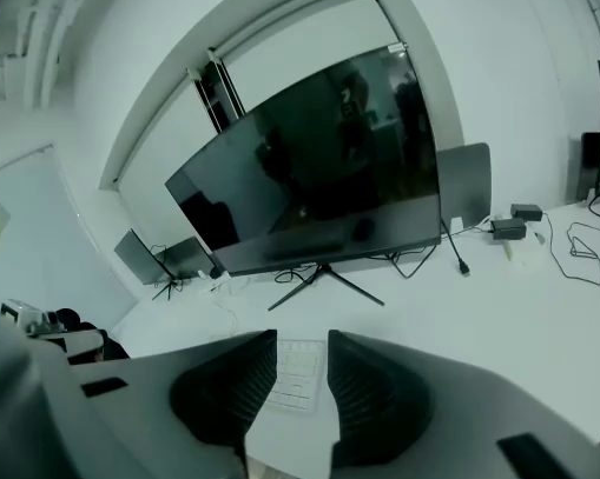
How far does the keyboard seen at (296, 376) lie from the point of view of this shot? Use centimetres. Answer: 29.4 cm
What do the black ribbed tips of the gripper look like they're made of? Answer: They look like they're made of rubber or a flexible plastic.
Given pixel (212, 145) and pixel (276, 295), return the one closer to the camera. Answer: pixel (212, 145)
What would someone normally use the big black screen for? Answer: It is normally used to display images, video or text from a computer.
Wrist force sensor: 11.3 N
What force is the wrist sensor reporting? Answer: The wrist sensor is reporting a force of 11.3 N.
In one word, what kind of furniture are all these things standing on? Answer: Desk
